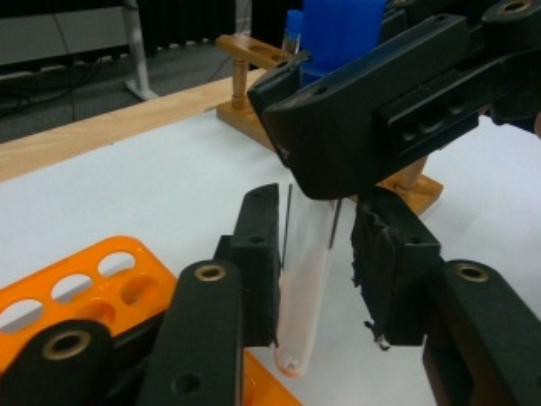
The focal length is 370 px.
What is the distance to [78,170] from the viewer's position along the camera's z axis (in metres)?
0.324

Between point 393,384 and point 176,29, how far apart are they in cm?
244.4

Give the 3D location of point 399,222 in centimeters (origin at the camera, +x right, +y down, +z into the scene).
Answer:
(2.9, 0.4, 8.0)

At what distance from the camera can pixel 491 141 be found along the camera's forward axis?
425 mm

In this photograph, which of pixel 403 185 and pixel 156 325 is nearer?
pixel 156 325

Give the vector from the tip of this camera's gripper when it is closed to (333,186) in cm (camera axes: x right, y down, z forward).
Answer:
(-0.1, -1.1, -3.6)

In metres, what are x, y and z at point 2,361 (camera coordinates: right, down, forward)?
(-0.106, 0.063, 0.149)

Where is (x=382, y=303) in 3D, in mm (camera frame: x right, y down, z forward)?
(25, 22, 81)

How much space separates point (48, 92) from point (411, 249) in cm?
205.2

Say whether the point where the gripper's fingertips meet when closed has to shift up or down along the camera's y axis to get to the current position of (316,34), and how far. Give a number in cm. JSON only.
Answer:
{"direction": "up", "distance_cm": 4.1}

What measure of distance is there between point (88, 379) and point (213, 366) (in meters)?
0.017

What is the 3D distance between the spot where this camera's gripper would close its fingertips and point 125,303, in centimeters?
11.0

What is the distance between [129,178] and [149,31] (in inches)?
84.08

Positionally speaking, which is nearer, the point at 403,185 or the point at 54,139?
the point at 403,185

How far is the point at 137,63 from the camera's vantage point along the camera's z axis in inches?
66.26

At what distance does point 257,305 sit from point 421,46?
0.060 m

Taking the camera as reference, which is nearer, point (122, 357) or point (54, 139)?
point (122, 357)

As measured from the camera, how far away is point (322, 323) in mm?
226

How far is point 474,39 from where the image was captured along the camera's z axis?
6.8 centimetres

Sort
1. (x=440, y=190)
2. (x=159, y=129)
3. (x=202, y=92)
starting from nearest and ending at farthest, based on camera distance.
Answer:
1. (x=440, y=190)
2. (x=159, y=129)
3. (x=202, y=92)

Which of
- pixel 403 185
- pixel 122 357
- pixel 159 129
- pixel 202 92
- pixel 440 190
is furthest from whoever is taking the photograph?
pixel 202 92

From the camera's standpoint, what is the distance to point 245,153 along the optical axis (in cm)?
36.5

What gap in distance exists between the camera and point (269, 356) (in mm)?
207

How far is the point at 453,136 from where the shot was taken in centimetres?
7.6

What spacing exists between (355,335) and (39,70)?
7.158ft

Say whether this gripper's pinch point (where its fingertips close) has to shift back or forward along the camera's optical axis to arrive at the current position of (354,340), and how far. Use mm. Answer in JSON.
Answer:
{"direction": "forward", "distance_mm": 105}

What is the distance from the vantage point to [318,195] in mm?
80
